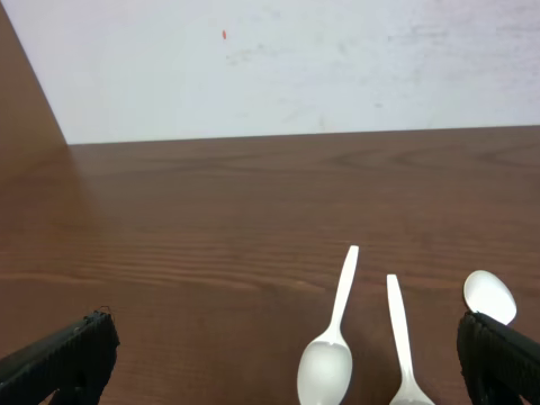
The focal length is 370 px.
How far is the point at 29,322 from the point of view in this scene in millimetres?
344

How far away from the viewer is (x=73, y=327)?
8.3 cm

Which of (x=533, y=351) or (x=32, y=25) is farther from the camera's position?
(x=32, y=25)

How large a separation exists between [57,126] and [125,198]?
31.2 cm

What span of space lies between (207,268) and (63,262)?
173 millimetres

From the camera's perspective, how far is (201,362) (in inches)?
11.13

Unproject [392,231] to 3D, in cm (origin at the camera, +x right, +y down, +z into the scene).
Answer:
(12.9, 3.0, 38.1)

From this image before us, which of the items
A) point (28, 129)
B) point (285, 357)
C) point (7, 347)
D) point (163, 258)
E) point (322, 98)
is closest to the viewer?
point (285, 357)

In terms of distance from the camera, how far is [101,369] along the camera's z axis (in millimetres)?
92

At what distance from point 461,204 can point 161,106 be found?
1.649ft

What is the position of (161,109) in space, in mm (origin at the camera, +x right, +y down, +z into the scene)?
(-190, -163, 648)

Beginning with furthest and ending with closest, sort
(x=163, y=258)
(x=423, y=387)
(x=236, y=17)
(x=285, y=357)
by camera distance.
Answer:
(x=236, y=17) → (x=163, y=258) → (x=285, y=357) → (x=423, y=387)

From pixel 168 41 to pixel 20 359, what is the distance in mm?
595

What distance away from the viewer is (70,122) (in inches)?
27.68

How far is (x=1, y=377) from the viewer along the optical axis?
63 mm

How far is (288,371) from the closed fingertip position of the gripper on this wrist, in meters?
0.193

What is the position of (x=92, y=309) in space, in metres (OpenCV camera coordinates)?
(-0.166, 0.101, 0.346)

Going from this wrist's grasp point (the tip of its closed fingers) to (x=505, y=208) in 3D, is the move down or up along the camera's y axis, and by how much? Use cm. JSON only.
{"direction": "up", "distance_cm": 2.7}

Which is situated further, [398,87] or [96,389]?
[398,87]

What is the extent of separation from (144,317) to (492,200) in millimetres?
384

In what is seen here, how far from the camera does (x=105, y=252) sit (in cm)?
42.1

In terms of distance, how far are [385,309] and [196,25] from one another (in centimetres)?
48.8

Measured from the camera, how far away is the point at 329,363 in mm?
257

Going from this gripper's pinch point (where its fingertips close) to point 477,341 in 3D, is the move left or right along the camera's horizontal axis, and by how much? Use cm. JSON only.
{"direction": "right", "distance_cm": 4.6}

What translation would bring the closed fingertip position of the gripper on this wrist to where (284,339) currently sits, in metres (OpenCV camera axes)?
(0.009, 0.075, 0.194)

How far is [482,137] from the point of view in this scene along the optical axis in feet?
1.730

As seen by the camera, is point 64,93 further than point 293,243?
Yes
